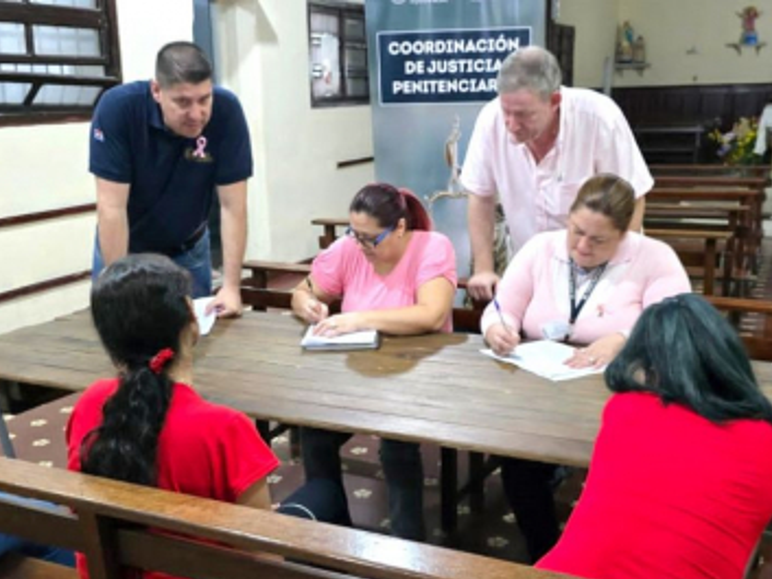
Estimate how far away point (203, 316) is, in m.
2.639
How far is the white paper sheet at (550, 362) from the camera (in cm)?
215.2
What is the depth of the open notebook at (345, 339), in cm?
235.9
